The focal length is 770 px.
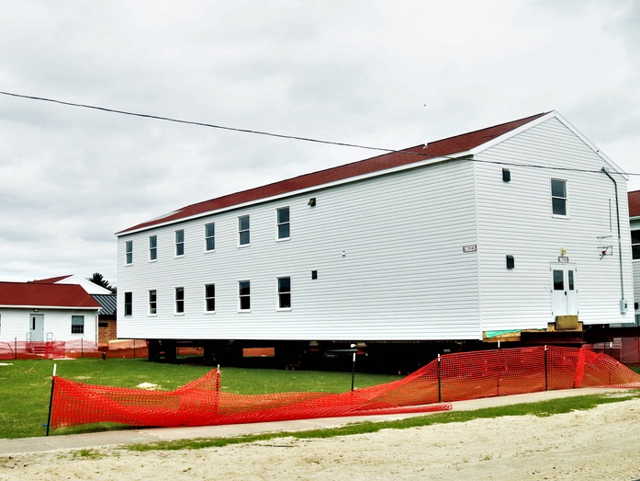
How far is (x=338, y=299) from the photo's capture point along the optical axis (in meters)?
28.5

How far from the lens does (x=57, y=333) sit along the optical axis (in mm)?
52214

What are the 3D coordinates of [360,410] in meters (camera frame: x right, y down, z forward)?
(0.84, 3.54, 16.12)

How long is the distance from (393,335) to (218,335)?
1095 cm

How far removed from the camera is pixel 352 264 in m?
28.0

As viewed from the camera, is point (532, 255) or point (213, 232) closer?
point (532, 255)

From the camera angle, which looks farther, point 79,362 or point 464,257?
point 79,362

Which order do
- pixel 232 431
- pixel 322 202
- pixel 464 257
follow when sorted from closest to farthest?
pixel 232 431
pixel 464 257
pixel 322 202

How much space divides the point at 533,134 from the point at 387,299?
7428mm

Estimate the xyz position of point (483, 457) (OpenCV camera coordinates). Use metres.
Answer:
(2.32, 3.07, 10.96)

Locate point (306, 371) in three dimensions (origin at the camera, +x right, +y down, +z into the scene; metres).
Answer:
(-0.55, 5.21, 30.87)

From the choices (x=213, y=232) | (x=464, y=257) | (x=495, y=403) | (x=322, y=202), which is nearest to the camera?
(x=495, y=403)

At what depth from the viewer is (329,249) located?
2902 cm

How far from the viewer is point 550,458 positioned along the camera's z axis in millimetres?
10799

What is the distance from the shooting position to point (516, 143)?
25401mm

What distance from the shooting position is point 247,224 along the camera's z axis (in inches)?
1323

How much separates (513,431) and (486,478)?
3991 mm

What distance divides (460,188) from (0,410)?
48.3 ft

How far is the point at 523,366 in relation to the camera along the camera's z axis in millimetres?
21309

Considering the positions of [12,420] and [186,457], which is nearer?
[186,457]

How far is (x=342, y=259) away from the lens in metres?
28.4

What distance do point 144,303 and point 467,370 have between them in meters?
23.6

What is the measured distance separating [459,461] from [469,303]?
1348cm
